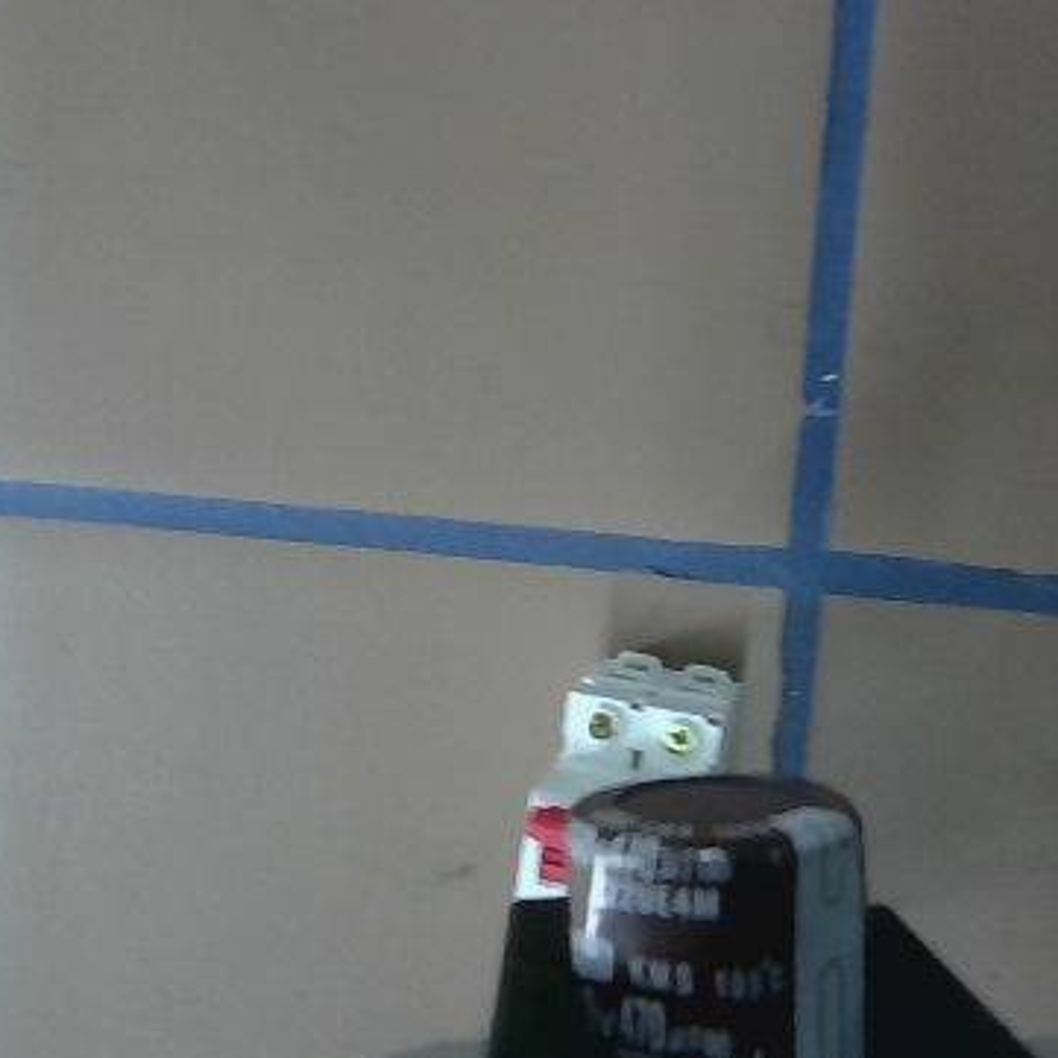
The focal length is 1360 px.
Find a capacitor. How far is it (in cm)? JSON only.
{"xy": [716, 886], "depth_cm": 13.3}
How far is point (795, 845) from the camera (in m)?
0.135
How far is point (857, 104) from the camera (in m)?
0.323
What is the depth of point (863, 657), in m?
0.338
